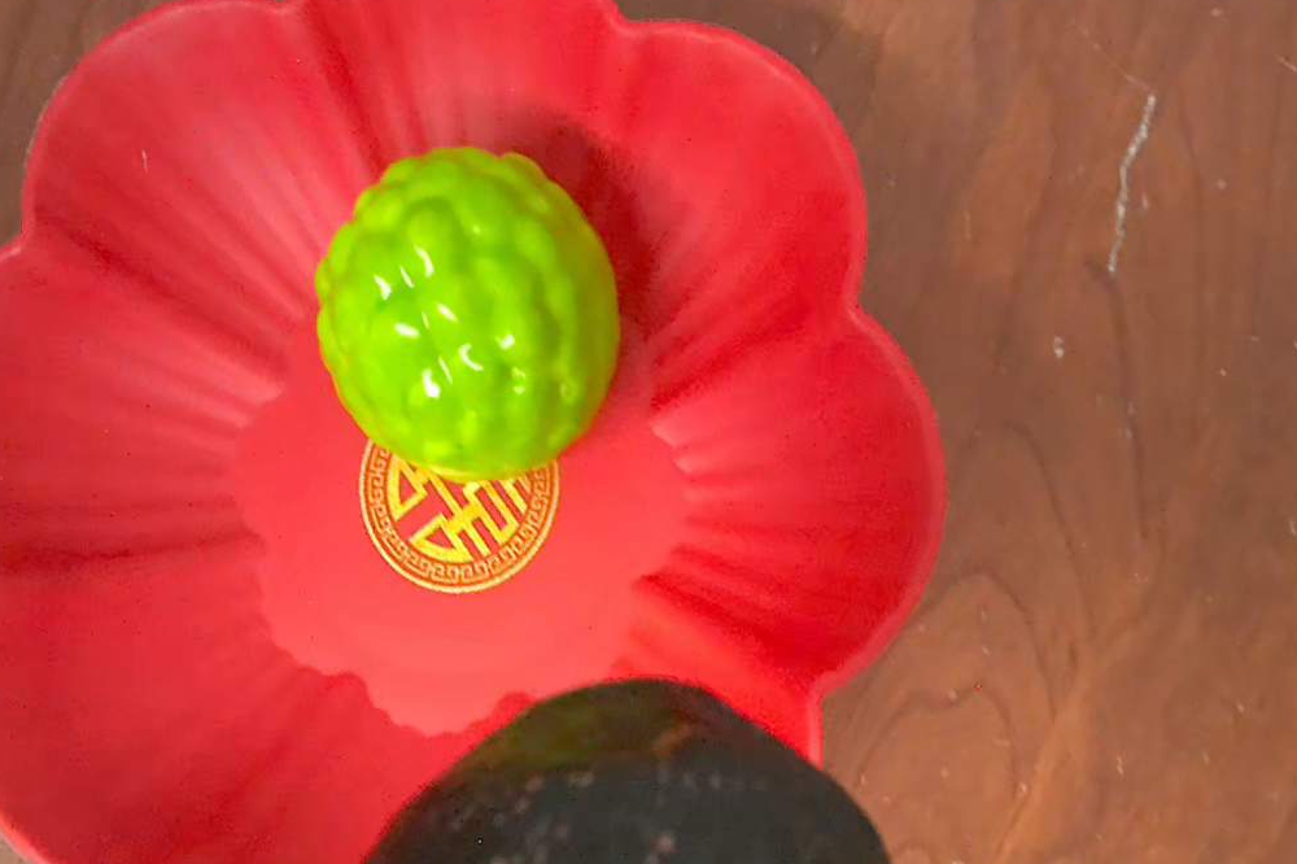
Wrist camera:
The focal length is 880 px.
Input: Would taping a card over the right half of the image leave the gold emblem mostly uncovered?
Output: Yes.
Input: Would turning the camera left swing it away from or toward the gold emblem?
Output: Toward.
